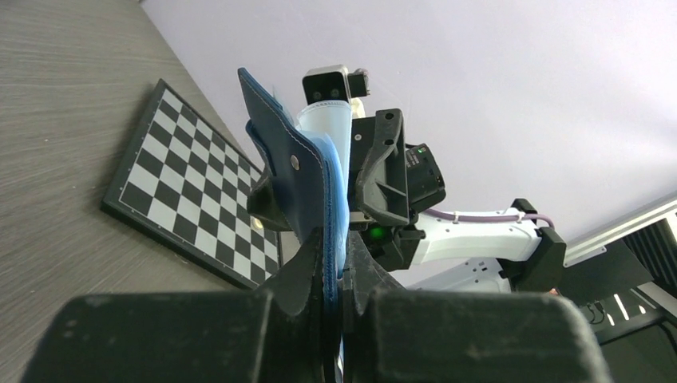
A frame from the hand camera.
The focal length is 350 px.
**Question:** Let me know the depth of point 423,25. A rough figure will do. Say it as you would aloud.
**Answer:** Seventy-one centimetres.

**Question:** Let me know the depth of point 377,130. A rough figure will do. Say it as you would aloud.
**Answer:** Twenty-eight centimetres.

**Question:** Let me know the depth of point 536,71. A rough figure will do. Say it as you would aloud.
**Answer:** Seventy-two centimetres.

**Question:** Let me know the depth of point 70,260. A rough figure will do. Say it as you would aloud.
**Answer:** Thirty-two centimetres.

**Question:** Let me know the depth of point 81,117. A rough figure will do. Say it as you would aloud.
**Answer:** Forty-two centimetres.

